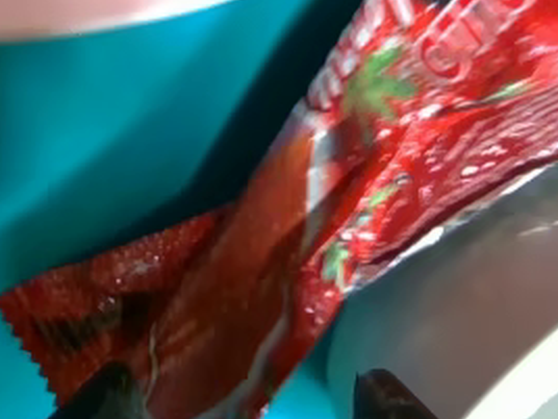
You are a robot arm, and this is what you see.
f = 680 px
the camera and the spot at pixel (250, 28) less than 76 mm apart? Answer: No.
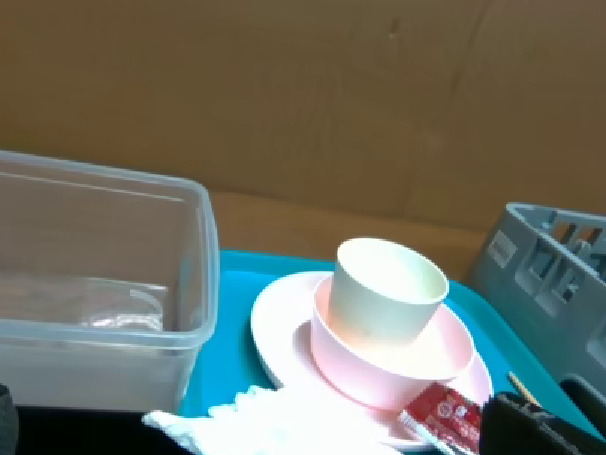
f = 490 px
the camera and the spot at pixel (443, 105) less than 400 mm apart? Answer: No.
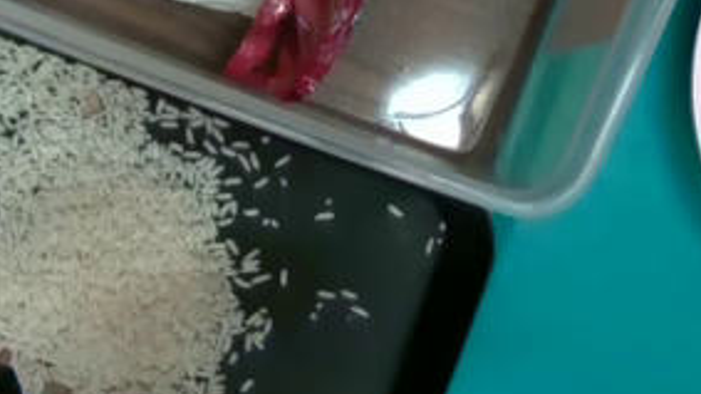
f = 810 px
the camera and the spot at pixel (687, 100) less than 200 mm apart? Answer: No.
